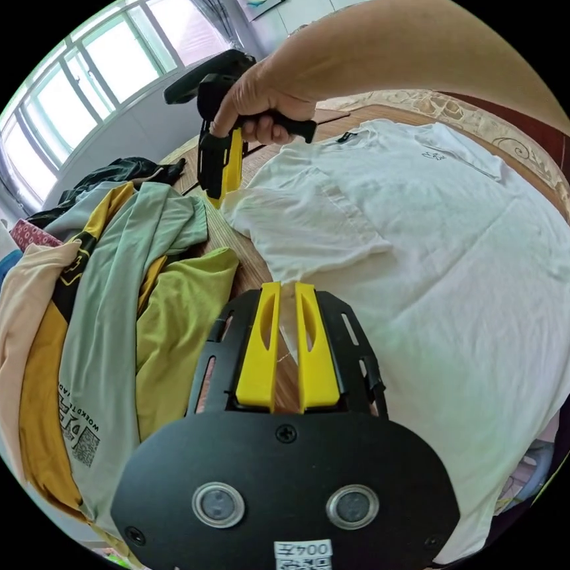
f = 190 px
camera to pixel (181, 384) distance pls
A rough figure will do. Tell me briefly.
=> Roughly 0.19 m.
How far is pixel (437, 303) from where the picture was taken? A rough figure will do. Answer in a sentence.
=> It's 0.17 m away.
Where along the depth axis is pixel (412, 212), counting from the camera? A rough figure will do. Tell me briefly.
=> Estimated at 0.23 m.
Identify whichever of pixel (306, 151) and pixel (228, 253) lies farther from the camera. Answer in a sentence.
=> That would be pixel (306, 151).
